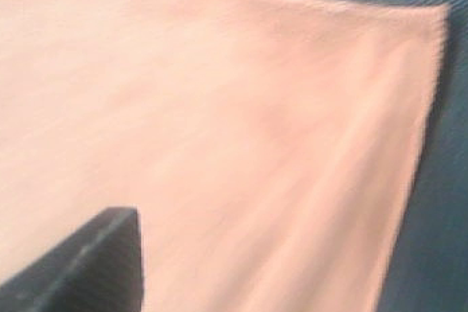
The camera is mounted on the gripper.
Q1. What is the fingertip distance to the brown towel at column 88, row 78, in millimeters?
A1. 163

